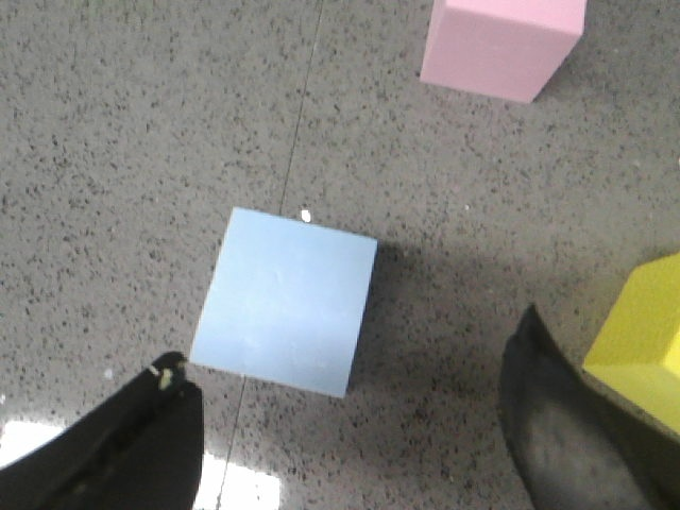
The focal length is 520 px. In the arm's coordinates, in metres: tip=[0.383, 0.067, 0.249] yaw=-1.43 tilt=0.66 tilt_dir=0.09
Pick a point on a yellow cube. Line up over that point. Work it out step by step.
Yellow cube: at (633, 356)
Where the gripper would land: (342, 393)
Gap right in the image ≈ 0.120 m
Gap up in the image ≈ 0.013 m
Image right, in the arm's axes = (cos(yaw), sin(yaw)) = (cos(-1.43), sin(-1.43)) = (0.140, -0.990)
Image up, in the arm's axes = (-sin(yaw), cos(yaw)) = (0.990, 0.140)
Move = gap right × image right + gap up × image up = 0.120 × (0.140, -0.990) + 0.013 × (0.990, 0.140) = (0.030, -0.117) m
Target = tip + move = (0.383, 0.067) + (0.030, -0.117) = (0.413, -0.050) m
Distance to move = √(0.030² + (-0.117)²) = 0.121 m
Lined up to begin with (within 0.02 m)? 0.121 ≥ 0.02, so no
